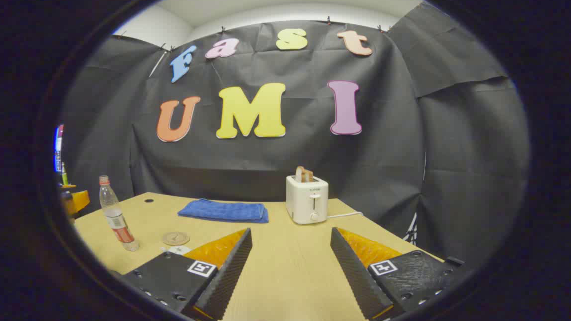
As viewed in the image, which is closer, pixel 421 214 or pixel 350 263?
pixel 350 263

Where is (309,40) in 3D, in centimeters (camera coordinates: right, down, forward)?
(13.1, -81.0, 67.9)

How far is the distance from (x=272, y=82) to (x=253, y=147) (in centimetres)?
37.9

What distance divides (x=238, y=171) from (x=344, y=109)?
0.598 metres

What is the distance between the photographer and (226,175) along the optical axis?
73.8cm

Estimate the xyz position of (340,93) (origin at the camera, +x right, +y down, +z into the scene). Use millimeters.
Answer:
(258, -360, 659)

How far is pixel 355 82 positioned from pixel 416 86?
37.1 centimetres

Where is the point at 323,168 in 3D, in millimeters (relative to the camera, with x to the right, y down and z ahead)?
(175, 44, 731)

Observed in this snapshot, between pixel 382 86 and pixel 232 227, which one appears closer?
pixel 232 227

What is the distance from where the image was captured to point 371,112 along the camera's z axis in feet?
2.187

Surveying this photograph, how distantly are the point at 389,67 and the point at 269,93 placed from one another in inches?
27.65

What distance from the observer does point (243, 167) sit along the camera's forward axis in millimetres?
733

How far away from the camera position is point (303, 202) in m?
0.512

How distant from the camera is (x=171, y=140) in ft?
2.407

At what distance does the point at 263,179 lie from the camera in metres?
0.742

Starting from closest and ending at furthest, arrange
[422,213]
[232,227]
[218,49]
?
[232,227], [422,213], [218,49]

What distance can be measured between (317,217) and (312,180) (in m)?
0.161

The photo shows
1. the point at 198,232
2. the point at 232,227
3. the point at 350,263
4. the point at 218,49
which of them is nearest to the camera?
the point at 350,263

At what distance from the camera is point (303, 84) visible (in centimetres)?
69.9

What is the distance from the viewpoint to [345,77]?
0.660m

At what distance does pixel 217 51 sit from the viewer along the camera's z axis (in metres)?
0.725

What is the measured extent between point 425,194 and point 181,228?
109.0 cm

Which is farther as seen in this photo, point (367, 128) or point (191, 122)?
point (191, 122)
